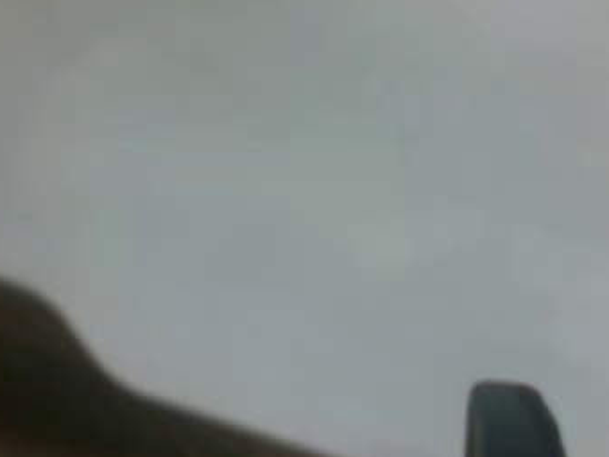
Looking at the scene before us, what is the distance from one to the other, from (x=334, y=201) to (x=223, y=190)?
0.150 ft

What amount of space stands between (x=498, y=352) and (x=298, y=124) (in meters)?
0.123

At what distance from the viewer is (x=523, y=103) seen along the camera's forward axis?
1.490 feet

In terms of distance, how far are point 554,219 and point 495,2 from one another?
0.099 metres

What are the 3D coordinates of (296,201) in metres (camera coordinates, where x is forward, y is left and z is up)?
(0.442, 0.003, 0.011)

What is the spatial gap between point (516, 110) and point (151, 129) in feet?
0.499

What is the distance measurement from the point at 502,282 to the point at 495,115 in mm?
71

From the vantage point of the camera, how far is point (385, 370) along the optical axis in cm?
42.3

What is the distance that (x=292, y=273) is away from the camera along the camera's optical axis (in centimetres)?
43.4

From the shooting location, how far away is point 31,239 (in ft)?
1.437

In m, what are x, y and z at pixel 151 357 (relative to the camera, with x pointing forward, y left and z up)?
(0.425, 0.060, -0.050)

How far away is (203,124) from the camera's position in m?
0.452

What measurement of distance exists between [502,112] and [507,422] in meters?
0.352

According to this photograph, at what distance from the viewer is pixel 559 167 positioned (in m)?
0.446

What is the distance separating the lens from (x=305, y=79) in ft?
1.501

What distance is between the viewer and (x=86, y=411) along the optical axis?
46.85 inches

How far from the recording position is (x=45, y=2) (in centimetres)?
46.7

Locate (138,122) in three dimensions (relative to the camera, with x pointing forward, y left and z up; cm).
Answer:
(45.2, 6.9, 4.4)
